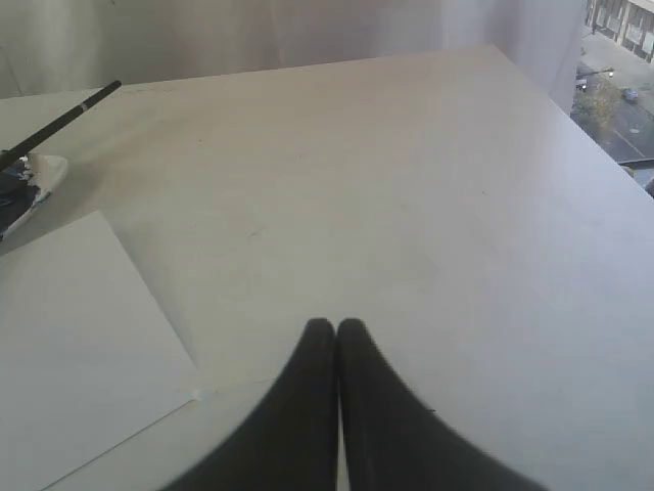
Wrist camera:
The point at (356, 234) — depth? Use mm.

The point at (356, 234) has a depth from the camera of 395 mm.

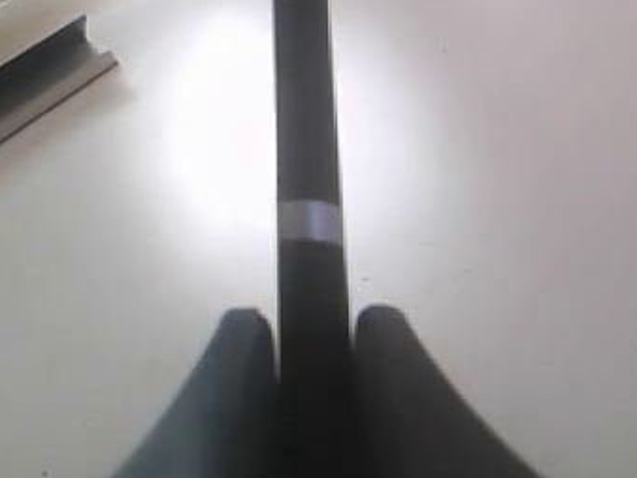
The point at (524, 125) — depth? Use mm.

The point at (524, 125) has a depth from the camera of 403 mm.

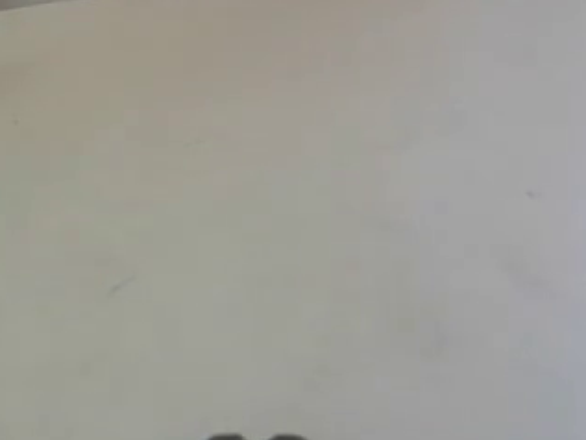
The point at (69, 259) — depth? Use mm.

The point at (69, 259) has a depth from the camera of 423 mm.

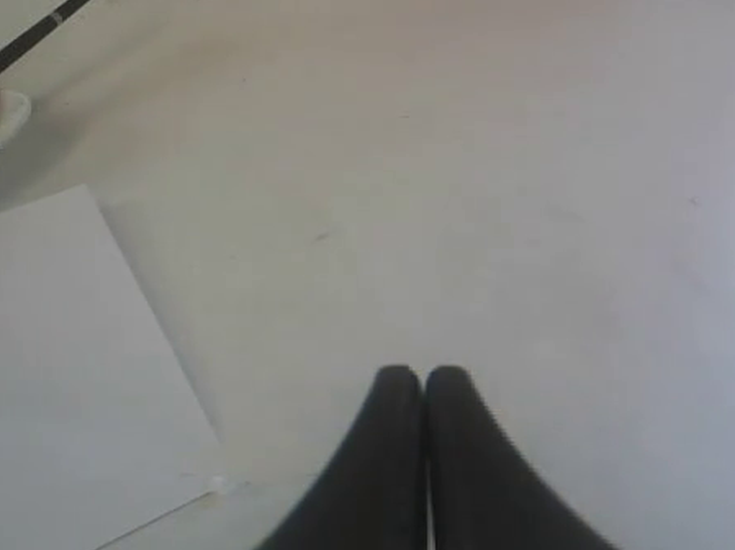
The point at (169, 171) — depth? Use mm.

The point at (169, 171) has a depth from the camera of 466 mm.

